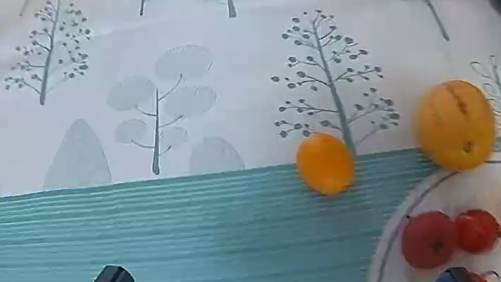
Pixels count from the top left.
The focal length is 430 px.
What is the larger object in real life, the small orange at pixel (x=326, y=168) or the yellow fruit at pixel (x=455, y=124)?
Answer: The yellow fruit.
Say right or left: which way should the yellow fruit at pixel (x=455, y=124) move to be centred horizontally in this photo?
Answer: Left.
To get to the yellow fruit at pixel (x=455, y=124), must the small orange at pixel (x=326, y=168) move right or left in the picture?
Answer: Right.
